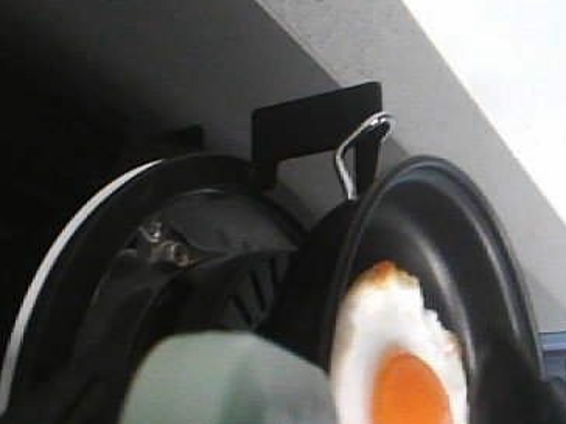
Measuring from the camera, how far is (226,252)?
0.857 feet

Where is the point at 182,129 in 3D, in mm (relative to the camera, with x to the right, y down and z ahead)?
(-35, -29, 274)

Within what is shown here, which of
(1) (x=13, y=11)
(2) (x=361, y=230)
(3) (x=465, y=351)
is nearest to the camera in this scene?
(2) (x=361, y=230)

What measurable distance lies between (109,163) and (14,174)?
0.118 feet

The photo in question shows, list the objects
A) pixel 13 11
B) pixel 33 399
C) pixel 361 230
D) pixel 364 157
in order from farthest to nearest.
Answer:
pixel 364 157, pixel 13 11, pixel 361 230, pixel 33 399

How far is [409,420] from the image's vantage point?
0.217 metres

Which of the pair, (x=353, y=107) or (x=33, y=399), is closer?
(x=33, y=399)

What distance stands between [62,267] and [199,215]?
0.204ft

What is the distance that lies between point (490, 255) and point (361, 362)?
0.088 metres

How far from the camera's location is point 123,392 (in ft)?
0.335

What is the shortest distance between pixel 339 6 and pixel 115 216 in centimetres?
21.9

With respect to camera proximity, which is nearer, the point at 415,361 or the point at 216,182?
the point at 415,361

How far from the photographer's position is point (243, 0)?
32.0cm

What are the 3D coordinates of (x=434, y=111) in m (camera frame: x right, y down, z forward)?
(0.100, -0.066, 0.498)

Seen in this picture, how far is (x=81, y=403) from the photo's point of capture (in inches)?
3.74

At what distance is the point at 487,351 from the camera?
4.38 inches

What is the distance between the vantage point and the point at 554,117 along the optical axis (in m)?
0.590

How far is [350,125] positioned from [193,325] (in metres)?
0.084

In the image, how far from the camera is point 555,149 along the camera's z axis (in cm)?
64.2

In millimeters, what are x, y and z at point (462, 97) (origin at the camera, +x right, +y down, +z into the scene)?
(132, -85, 558)

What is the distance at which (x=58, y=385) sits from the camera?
0.325ft

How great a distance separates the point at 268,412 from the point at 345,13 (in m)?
0.334

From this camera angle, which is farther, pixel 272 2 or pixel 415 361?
pixel 272 2
